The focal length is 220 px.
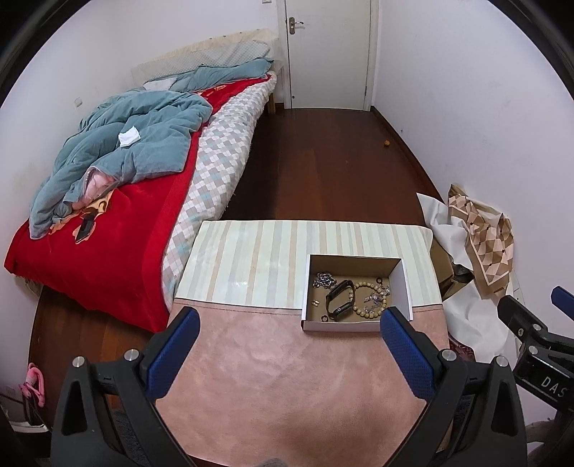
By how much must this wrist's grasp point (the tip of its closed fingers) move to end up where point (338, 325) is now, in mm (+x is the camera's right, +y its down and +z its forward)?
(78, 92, 191)

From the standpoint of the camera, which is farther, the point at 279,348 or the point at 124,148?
the point at 124,148

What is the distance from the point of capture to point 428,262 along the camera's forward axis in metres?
0.437

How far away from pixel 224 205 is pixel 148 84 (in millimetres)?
2084

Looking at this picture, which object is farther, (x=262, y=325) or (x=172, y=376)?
(x=262, y=325)

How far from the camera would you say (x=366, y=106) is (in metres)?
1.959

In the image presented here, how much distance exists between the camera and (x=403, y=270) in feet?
1.154

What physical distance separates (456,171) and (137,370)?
1338mm

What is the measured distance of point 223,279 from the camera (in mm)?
440

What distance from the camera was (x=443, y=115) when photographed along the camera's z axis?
0.873 m

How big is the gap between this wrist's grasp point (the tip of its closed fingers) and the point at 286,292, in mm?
294

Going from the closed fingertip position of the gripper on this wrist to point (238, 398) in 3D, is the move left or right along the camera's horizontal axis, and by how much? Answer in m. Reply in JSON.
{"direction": "left", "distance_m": 0.086}

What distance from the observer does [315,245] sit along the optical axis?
0.478 m

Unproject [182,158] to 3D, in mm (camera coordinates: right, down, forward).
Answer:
(-337, -268, 601)

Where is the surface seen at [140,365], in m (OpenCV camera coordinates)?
(-0.057, 0.047, 0.060)

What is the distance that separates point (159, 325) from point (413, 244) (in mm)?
686

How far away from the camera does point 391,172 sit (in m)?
1.332

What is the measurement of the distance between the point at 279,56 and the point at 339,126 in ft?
2.969

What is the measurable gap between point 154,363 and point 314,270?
1.223ft

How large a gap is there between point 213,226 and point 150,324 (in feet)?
1.123

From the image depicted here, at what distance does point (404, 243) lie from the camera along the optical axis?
18.56 inches

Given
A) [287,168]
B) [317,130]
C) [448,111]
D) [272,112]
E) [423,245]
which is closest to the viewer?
[423,245]

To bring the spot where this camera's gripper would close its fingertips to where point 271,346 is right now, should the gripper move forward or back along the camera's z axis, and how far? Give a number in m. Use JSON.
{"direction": "forward", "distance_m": 0.228}

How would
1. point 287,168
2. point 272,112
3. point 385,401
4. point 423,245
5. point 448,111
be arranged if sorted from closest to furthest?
point 385,401 → point 423,245 → point 448,111 → point 287,168 → point 272,112

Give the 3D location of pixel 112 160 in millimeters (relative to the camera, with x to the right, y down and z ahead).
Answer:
(-632, -297, 556)

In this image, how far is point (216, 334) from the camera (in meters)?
0.373

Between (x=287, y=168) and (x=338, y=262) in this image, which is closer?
(x=338, y=262)
